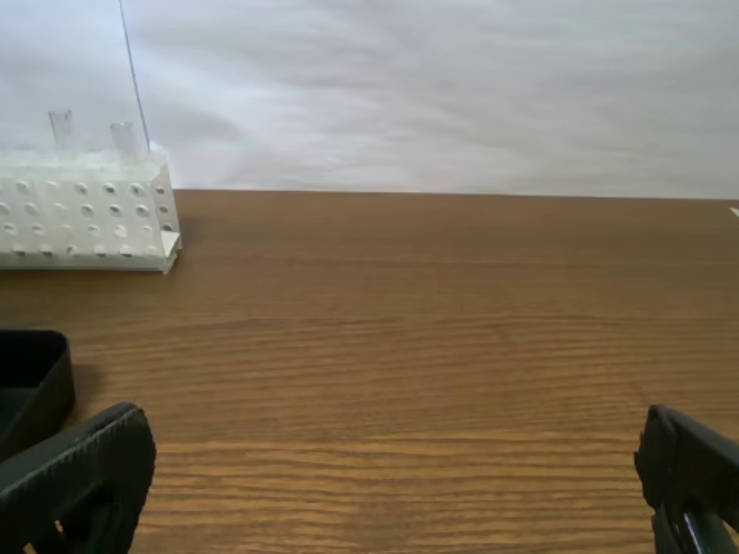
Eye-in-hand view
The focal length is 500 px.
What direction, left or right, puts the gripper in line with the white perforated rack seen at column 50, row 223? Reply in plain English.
Relative to the gripper, the white perforated rack seen at column 50, row 223 is on the left.
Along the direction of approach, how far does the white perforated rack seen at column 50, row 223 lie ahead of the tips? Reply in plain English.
Looking down the gripper's axis, the fingertips are behind the white perforated rack seen at column 50, row 223 by 0.288m.
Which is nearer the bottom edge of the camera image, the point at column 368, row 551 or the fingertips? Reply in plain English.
The point at column 368, row 551 is closer to the bottom edge than the fingertips.
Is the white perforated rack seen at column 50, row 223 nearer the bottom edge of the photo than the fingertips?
No.
